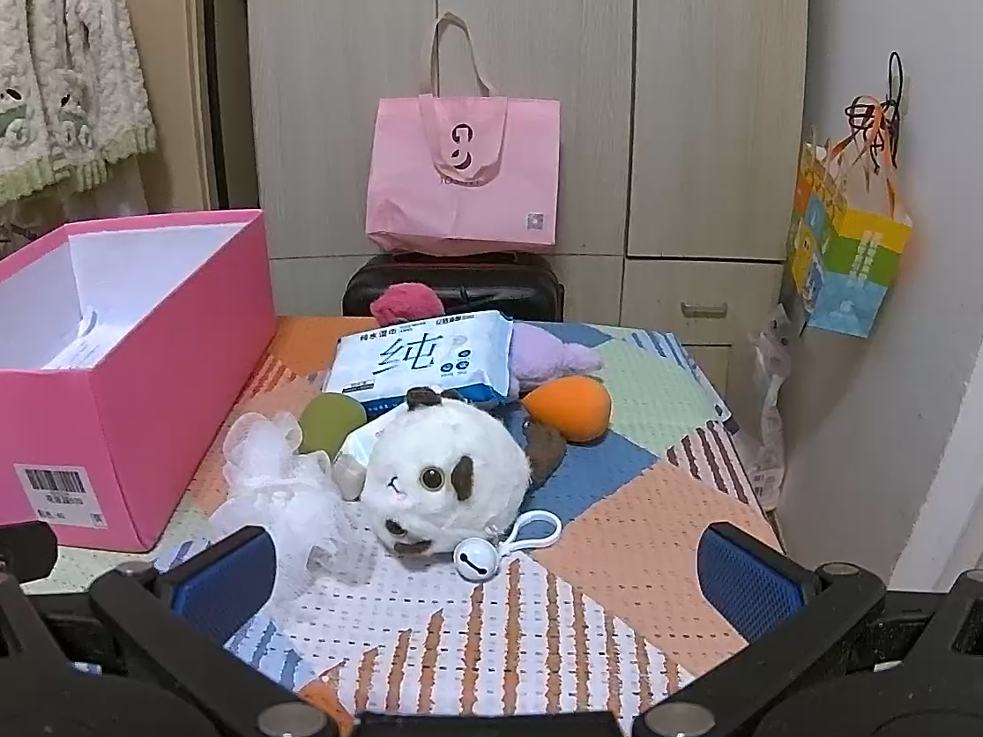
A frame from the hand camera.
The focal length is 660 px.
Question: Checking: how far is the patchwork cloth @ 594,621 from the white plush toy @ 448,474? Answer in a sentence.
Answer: The segment joining the patchwork cloth @ 594,621 and the white plush toy @ 448,474 has a length of 9.4 cm.

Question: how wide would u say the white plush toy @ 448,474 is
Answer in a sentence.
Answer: Width-wise, the white plush toy @ 448,474 comes in at 7.7 cm.

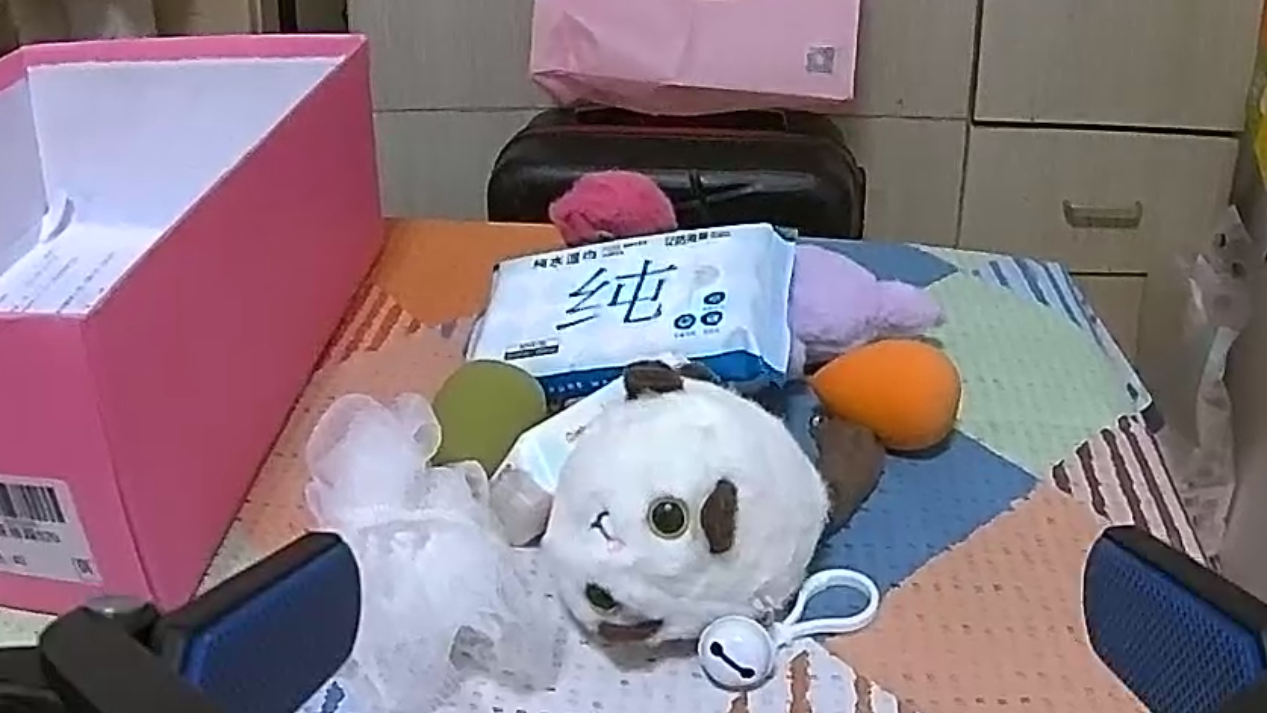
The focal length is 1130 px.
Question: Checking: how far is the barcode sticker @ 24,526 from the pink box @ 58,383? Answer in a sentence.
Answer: The segment joining the barcode sticker @ 24,526 and the pink box @ 58,383 has a length of 5.9 cm.

